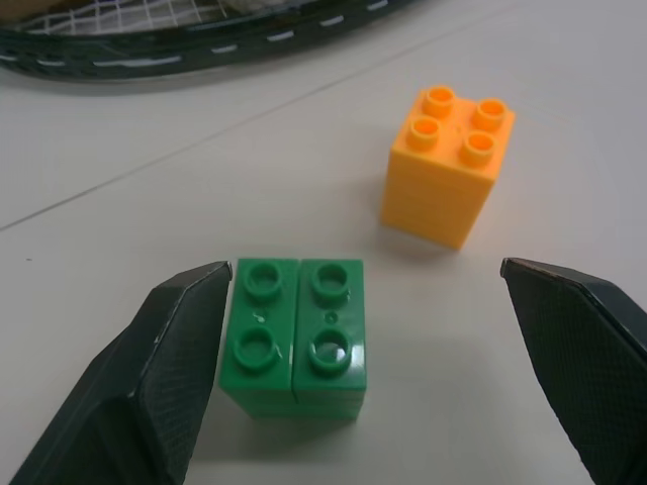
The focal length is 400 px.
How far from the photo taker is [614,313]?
64mm

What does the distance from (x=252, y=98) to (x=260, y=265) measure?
0.118m

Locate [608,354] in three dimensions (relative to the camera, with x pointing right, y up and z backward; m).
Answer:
(0.046, -0.018, -0.064)

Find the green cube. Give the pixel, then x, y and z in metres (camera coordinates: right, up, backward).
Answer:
(301, 335), at (-0.005, -0.020, -0.088)

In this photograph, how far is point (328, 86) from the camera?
18.9 centimetres

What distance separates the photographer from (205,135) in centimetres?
17.1

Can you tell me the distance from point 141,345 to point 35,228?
118 millimetres

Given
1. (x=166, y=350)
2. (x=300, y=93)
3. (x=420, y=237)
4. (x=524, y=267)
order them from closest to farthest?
(x=166, y=350), (x=524, y=267), (x=420, y=237), (x=300, y=93)

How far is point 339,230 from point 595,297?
0.082m

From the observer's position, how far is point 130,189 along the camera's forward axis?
155 millimetres

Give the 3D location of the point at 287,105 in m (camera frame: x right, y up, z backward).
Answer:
(-0.016, 0.063, -0.182)

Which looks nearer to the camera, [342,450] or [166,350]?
[166,350]

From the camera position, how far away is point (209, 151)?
0.543 feet

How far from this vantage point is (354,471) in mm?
98

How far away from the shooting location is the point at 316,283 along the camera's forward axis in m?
0.091

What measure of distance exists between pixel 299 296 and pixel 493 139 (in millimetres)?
69

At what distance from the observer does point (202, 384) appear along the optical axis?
0.265ft

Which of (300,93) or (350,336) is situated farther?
(300,93)
